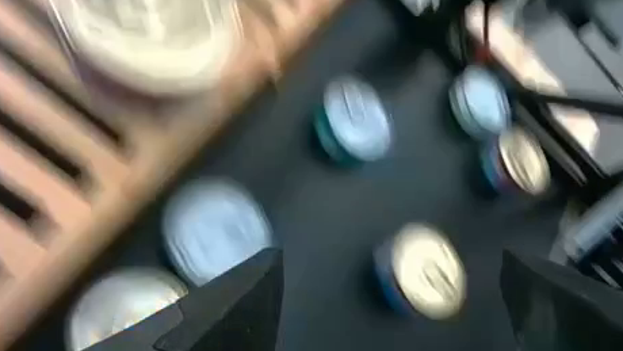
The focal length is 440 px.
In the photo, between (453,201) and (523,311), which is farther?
(453,201)

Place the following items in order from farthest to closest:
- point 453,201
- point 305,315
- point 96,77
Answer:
1. point 453,201
2. point 305,315
3. point 96,77

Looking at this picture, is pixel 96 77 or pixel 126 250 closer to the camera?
pixel 96 77

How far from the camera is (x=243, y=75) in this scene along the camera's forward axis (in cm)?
28.1

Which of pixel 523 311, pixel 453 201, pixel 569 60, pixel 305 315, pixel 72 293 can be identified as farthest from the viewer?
pixel 569 60

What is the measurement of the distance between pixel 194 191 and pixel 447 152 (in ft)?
1.045

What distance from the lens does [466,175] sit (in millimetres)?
552

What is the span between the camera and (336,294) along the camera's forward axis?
1.407ft

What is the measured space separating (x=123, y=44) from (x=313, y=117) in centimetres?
28.8

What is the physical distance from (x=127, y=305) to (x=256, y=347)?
10.50 inches

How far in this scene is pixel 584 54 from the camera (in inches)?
95.86

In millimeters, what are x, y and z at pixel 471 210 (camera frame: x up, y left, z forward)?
(-45, -203, 536)

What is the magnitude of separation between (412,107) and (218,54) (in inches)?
14.41

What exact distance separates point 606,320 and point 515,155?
1.748 ft

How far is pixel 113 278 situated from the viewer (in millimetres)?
320

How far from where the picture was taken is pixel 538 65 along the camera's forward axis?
686 millimetres

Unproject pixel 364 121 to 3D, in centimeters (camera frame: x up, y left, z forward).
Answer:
(6.0, -6.0, 48.5)

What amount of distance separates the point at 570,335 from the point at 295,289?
357 mm

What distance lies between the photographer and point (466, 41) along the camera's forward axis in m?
0.619

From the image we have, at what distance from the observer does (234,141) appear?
0.441m

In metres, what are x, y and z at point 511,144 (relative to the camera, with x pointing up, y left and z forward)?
(0.041, -0.261, 0.550)

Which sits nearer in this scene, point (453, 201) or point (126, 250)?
point (126, 250)

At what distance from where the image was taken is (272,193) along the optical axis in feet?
1.440
